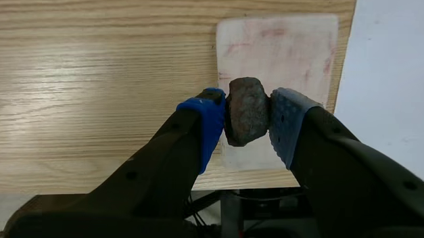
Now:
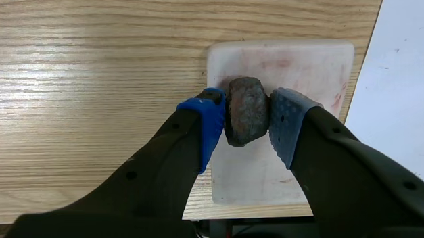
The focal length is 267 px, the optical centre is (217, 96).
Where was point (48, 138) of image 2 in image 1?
[81, 110]
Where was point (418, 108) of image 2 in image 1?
[402, 76]
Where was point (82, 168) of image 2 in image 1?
[109, 139]
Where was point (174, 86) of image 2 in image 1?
[188, 59]
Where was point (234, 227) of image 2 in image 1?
[245, 222]
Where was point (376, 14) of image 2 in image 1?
out of view
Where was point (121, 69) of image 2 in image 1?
[144, 45]
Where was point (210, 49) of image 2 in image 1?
[218, 24]
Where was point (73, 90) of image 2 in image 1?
[104, 65]
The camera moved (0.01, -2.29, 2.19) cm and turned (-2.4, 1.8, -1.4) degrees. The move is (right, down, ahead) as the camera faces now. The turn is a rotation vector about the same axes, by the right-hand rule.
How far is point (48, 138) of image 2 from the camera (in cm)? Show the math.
Match in image 1: (81, 110)
Lens distortion: small
Corrected for the turn = (81, 110) rotated by (2.4, -1.8, 1.4) degrees = (70, 95)
Shift in y = 95 - 138 = -43 px
Pixels from centre = 95 - 96 = -1 px
Depth = (focal length * move down - pixels from centre * move ahead) / shift = (267 * (-2.29) - (-1) * 2.19) / (-43) = (-611.43 - (-2.19)) / (-43) = -609.24 / (-43) = 14.2 cm
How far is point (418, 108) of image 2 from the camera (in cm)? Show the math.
Match in image 1: (402, 76)
Lens distortion: small
Corrected for the turn = (402, 76) rotated by (2.4, -1.8, 1.4) degrees = (391, 70)
Shift in y = 70 - 108 = -38 px
Pixels from centre = 70 - 96 = -26 px
Depth = (focal length * move down - pixels from centre * move ahead) / shift = (267 * (-2.29) - (-26) * 2.19) / (-38) = (-611.43 - (-56.94)) / (-38) = -554.49 / (-38) = 14.6 cm
